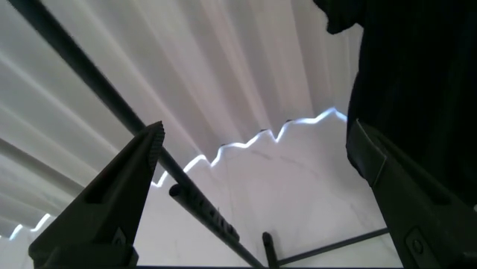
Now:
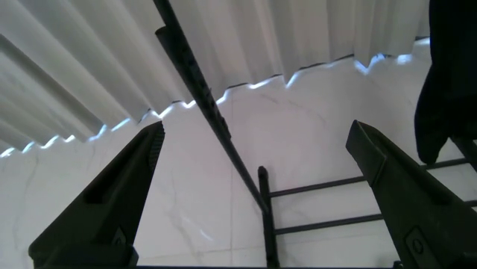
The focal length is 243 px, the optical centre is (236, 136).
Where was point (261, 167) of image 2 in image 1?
[265, 233]
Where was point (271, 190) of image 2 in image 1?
[278, 257]
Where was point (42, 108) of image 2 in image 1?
[33, 194]
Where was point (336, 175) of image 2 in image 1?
[338, 232]
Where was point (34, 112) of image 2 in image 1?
[25, 198]
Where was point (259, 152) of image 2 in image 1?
[261, 214]
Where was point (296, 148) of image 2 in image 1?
[295, 206]
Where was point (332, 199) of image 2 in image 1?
[338, 259]
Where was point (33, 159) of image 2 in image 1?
[23, 243]
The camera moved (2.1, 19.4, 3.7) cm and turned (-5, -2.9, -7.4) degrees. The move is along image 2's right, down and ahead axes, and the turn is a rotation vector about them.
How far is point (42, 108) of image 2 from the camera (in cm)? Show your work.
In image 1: (33, 194)
Lens distortion: small
Without the rotation = (33, 194) rotated by (5, 2.9, 7.4) degrees = (51, 146)
Parallax in y = 146 - 108 = 38 px
Pixels from centre = 146 - 136 = 10 px
Depth = (focal length * move down - pixels from centre * move ahead) / parallax = (243 * 19.4 - 10 * 3.7) / 38 = (4714.2 - 37) / 38 = 4677.2 / 38 = 123.1 cm
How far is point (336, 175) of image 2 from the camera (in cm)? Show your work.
In image 1: (338, 232)
Lens distortion: small
Without the rotation = (338, 232) rotated by (5, 2.9, 7.4) degrees = (337, 223)
Parallax in y = 223 - 175 = 48 px
Pixels from centre = 223 - 136 = 87 px
Depth = (focal length * move down - pixels from centre * move ahead) / parallax = (243 * 19.4 - 87 * 3.7) / 48 = (4714.2 - 321.9) / 48 = 4392.3 / 48 = 91.5 cm
